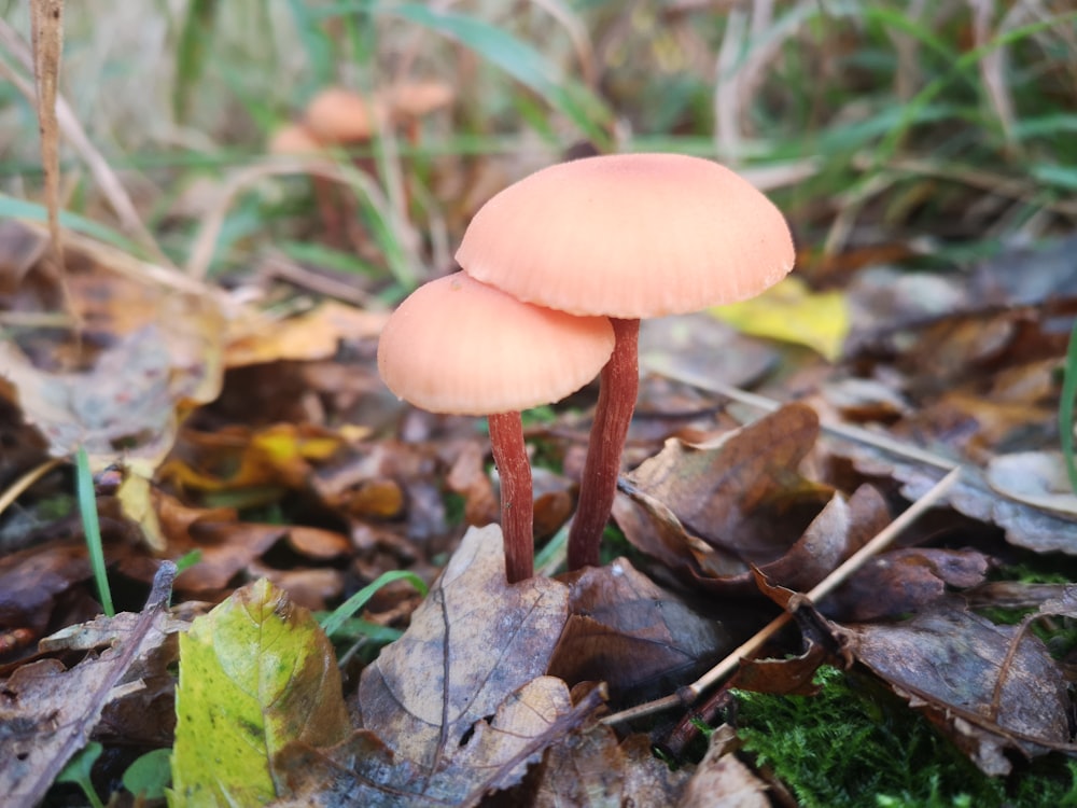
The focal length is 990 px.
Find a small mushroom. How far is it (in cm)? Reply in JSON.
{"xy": [625, 270], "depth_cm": 12.4}
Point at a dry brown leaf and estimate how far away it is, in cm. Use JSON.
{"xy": [460, 653], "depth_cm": 13.7}
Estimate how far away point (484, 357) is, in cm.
12.4
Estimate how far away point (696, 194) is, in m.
0.13
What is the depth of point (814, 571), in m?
0.15
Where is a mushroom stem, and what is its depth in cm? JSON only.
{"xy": [605, 445], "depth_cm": 15.0}
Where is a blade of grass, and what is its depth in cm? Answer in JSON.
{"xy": [92, 528], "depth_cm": 14.7}
